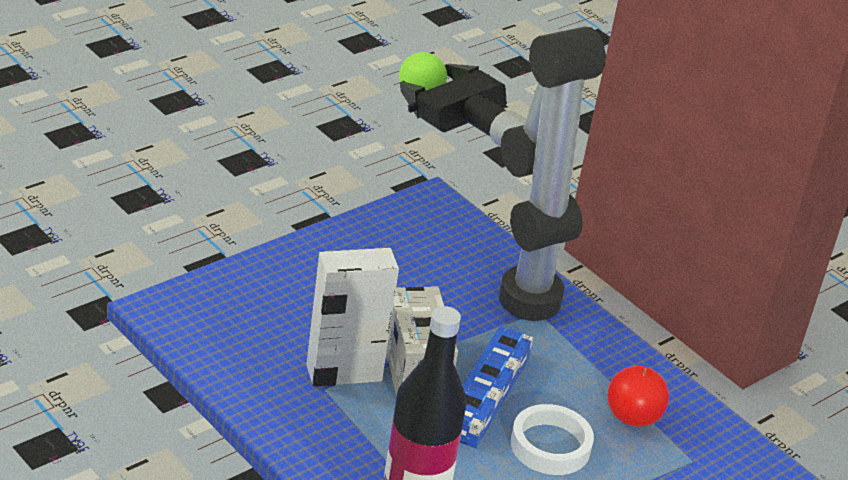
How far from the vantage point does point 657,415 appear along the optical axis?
2229 millimetres

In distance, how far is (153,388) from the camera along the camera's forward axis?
3458 mm

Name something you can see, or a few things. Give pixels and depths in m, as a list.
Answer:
- bottle (429, 409): 1.942 m

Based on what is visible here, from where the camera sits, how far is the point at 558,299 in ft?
7.839

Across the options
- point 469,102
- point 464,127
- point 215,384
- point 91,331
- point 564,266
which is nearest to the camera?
point 215,384

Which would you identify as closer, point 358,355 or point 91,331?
point 358,355

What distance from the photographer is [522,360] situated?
2.293m

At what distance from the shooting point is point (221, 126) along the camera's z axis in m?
4.177

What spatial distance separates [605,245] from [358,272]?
5.792ft

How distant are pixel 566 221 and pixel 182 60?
222.5 cm

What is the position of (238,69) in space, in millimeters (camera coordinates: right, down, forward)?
(-442, -407, 4376)

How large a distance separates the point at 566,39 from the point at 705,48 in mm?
1312

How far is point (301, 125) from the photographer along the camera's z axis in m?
4.221

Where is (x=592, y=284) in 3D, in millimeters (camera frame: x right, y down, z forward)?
(357, 94, 3883)

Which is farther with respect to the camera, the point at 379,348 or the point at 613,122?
the point at 613,122

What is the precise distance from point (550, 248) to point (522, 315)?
0.104 metres

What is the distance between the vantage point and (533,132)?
90.29 inches

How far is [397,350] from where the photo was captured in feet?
7.339
